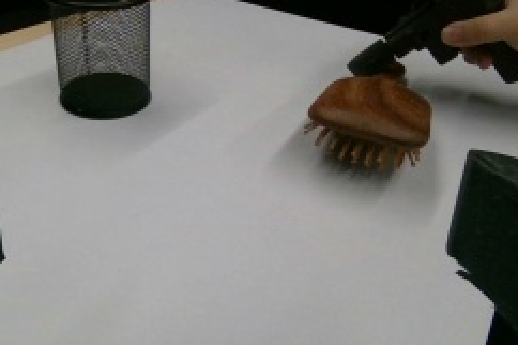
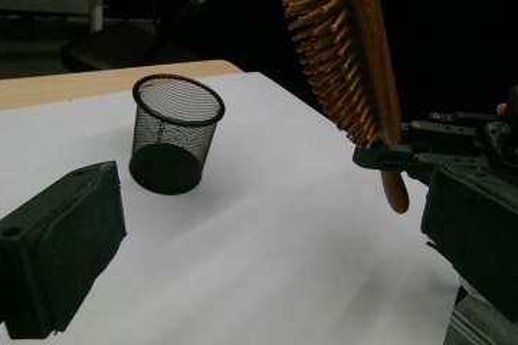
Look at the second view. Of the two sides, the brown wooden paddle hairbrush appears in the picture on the right.
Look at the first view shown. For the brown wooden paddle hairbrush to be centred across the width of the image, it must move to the left.
